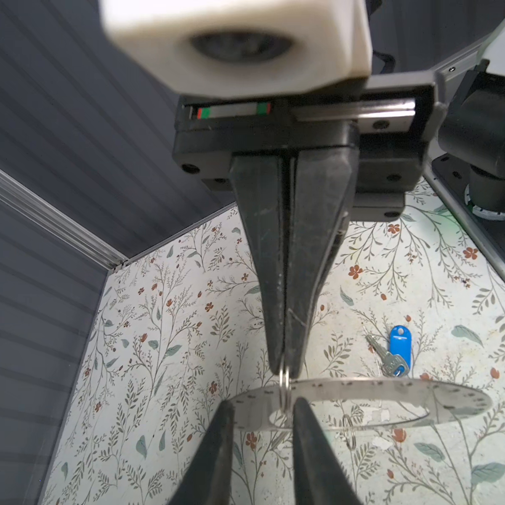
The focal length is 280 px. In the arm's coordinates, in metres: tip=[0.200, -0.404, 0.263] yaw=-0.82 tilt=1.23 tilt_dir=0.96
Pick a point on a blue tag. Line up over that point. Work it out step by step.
Blue tag: at (399, 335)
Where the gripper would land: (400, 473)
Gap right in the image ≈ 0.037 m
Gap up in the image ≈ 0.110 m
Image right, in the arm's axes = (cos(yaw), sin(yaw)) = (cos(-0.82), sin(-0.82)) = (0.682, -0.731)
Image up, in the arm's axes = (-sin(yaw), cos(yaw)) = (0.731, 0.682)
Move = gap right × image right + gap up × image up = 0.037 × (0.682, -0.731) + 0.110 × (0.731, 0.682) = (0.106, 0.048) m
New position = tip + move = (0.200, -0.404) + (0.106, 0.048) = (0.306, -0.356) m
Distance to move = √(0.106² + 0.048²) = 0.116 m
Lined up to begin with (within 0.02 m)? 0.116 ≥ 0.02, so no
